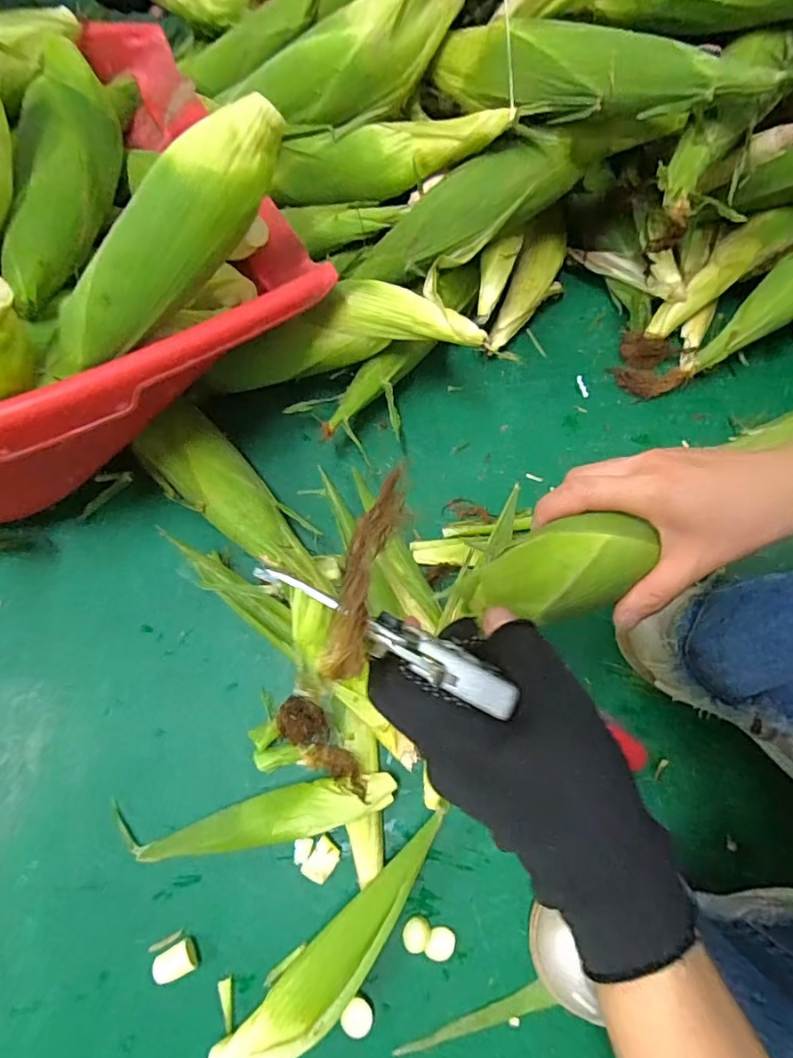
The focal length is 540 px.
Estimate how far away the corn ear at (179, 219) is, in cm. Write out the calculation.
Opposite edges: (255, 92), (65, 378)
Physical size ≈ 23.8 cm
Size in the image = √((255 − 65)² + (378 − 92)²) = 343 px
Distance = focal length × physical size / size in the image = 540 × 23.8 / 343 = 37.5 cm
